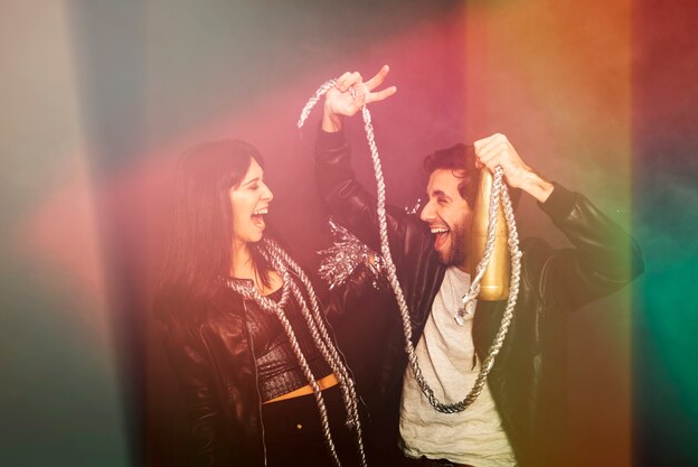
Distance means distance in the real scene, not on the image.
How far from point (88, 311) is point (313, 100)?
1.17 m

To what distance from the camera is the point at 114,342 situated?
2192 millimetres

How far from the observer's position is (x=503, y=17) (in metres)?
2.31

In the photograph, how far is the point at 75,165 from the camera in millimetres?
2146

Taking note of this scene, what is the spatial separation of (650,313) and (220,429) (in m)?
1.71

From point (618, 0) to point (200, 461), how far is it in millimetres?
2374

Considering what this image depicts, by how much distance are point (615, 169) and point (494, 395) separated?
1.00 meters

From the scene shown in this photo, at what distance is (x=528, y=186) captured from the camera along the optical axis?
2.13 m

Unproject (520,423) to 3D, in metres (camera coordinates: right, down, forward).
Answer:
(0.65, 0.72, 2.18)

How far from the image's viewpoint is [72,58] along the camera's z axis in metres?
2.13

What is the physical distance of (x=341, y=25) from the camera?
2280 mm

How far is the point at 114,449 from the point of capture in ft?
7.31

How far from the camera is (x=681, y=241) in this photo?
2242 mm

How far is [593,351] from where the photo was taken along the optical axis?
2305 mm

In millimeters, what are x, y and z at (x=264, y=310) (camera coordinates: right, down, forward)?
(-308, 281, 2104)

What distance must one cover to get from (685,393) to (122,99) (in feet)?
8.04

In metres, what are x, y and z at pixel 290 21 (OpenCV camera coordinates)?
(-0.23, -0.83, 2.25)

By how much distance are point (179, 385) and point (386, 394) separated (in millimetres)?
779
